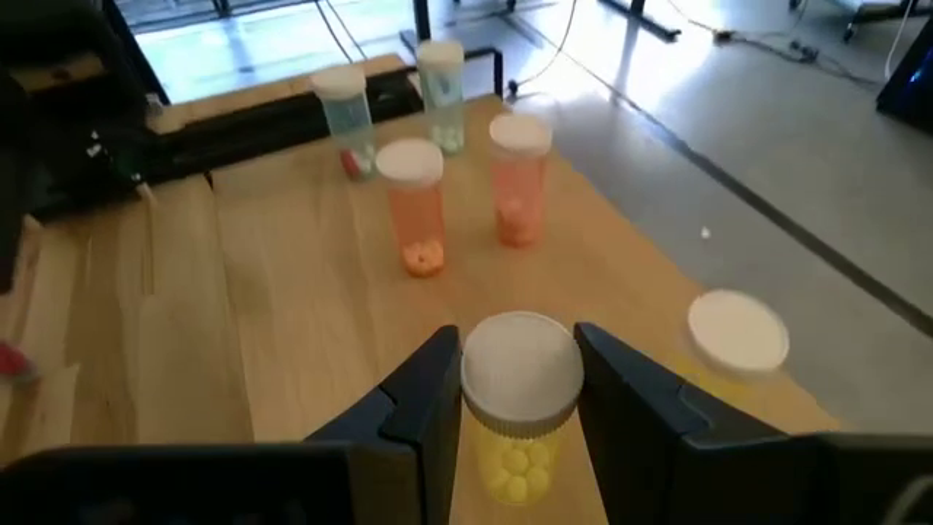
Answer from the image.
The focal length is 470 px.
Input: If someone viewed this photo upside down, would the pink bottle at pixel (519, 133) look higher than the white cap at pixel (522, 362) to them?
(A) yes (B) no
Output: (B) no
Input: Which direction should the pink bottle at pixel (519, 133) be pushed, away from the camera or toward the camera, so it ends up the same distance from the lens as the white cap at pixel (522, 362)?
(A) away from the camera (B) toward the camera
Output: (B) toward the camera
